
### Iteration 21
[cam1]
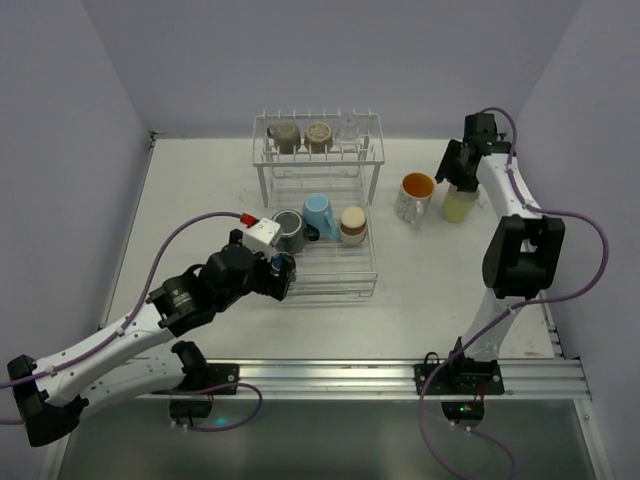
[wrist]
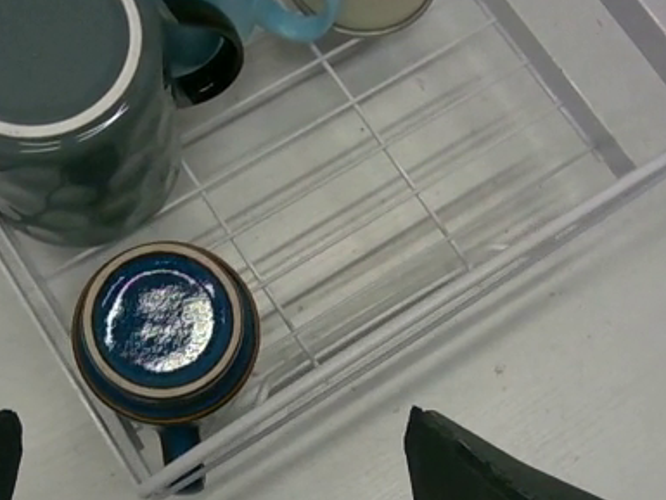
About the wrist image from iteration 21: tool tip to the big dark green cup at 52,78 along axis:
0.128 m
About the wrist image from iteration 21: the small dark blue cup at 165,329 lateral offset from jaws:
0.016 m to the left

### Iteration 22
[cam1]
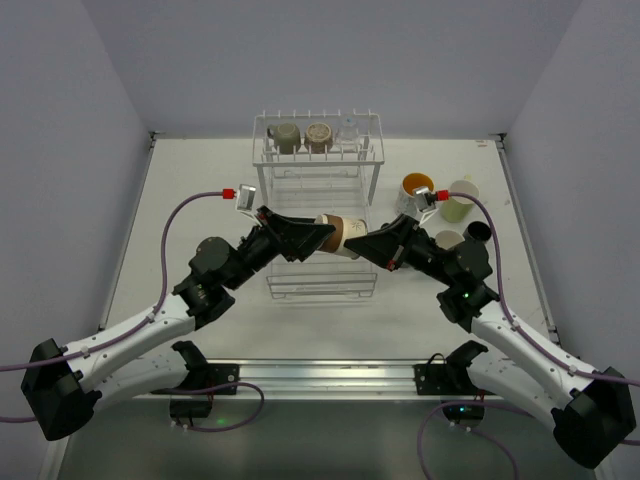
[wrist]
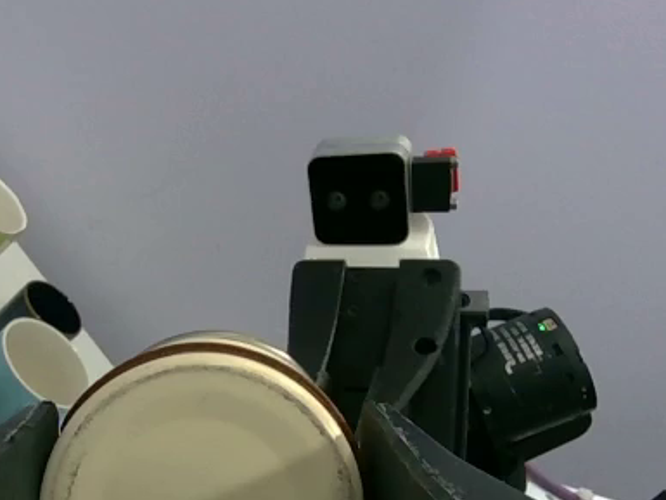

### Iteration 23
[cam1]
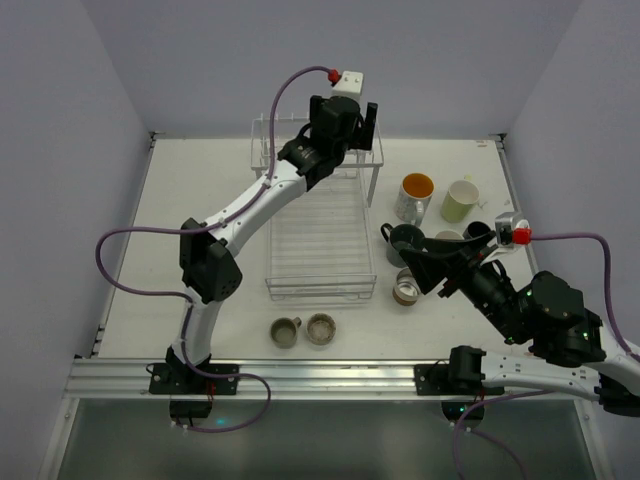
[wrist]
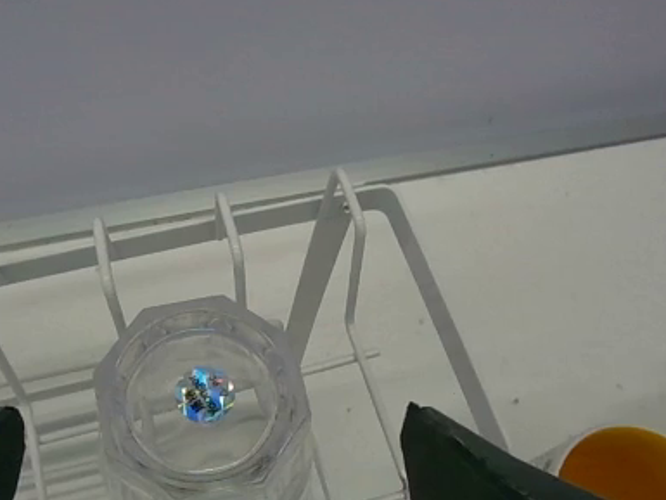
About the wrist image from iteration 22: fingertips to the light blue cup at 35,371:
0.403 m
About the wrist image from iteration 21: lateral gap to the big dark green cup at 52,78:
0.053 m to the left
